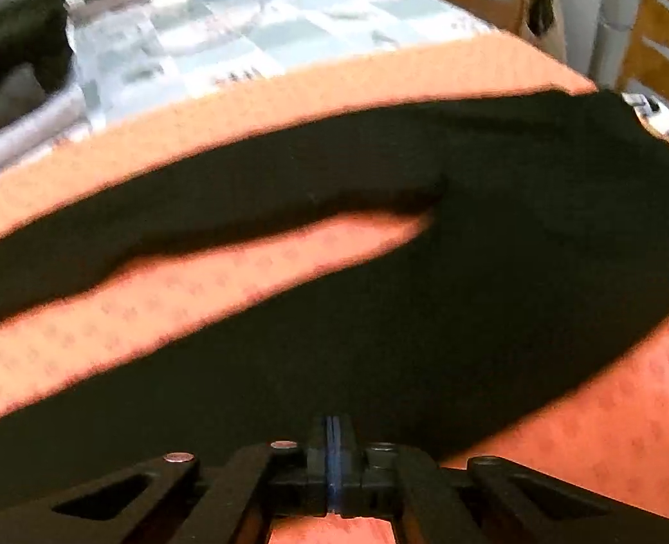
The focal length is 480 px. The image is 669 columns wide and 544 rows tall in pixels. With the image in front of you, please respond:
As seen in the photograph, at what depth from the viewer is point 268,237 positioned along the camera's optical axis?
31.5cm

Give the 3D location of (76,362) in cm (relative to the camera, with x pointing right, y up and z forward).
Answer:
(-15.6, -5.2, 25.9)

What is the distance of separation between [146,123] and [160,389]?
299mm

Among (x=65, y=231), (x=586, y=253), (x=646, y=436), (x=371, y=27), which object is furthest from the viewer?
(x=371, y=27)

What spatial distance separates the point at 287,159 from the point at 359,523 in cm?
26.0

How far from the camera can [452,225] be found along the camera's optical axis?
301 millimetres

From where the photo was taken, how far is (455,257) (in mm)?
284

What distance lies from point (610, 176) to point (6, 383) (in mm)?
456

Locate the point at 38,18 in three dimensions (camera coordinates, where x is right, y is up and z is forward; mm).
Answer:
(-307, 273, 386)

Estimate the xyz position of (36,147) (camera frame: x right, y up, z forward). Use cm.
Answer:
(-31.9, 14.0, 43.7)

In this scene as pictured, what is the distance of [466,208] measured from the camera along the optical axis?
1.017 feet

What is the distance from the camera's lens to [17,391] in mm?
246

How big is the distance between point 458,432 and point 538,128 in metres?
0.277

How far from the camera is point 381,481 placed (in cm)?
9.6

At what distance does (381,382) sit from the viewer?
0.773 ft

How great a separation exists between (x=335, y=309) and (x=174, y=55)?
47.1cm

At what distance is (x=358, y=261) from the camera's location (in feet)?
0.947

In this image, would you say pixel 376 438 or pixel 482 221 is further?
pixel 482 221

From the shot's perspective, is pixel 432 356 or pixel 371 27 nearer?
pixel 432 356

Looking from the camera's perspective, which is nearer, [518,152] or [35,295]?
[35,295]

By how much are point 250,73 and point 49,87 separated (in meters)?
0.226

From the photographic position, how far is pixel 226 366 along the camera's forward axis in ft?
0.818

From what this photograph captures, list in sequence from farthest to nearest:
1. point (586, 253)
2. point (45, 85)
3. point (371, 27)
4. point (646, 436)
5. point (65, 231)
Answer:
point (371, 27) > point (45, 85) > point (65, 231) > point (586, 253) > point (646, 436)
